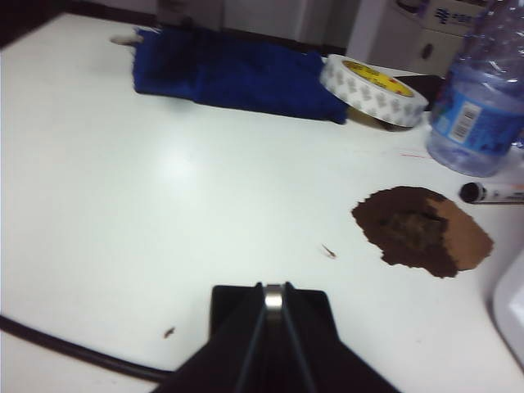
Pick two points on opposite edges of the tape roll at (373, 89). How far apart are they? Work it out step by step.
Real span ≈ 11.4 cm
Opposite edges: (323, 67), (421, 117)
Span in the image = sqrt((421 - 323)^2 + (117 - 67)^2) = 110 px
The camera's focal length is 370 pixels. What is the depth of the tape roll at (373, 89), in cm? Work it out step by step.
Distance = focal length * real span / span in the image = 370 * 11.4 / 110 = 38.3 cm
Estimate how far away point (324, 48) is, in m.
3.615
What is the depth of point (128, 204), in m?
0.218
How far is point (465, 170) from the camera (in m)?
0.328
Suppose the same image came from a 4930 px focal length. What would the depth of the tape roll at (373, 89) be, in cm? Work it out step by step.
Distance = focal length * real span / span in the image = 4930 * 11.4 / 110 = 510.9 cm
